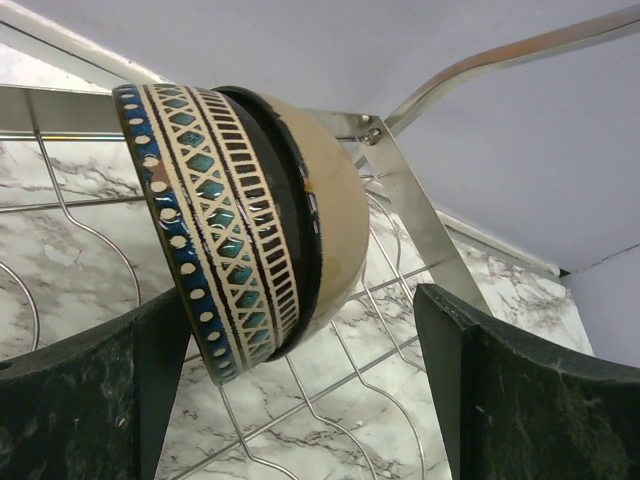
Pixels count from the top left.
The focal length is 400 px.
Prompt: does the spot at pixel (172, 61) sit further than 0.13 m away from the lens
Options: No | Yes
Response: Yes

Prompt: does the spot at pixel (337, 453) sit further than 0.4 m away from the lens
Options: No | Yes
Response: No

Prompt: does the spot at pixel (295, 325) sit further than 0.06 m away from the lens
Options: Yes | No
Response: Yes

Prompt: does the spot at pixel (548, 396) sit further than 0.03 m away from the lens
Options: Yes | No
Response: Yes

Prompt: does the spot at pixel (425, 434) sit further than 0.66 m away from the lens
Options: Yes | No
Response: No

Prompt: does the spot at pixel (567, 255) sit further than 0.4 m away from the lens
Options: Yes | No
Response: Yes

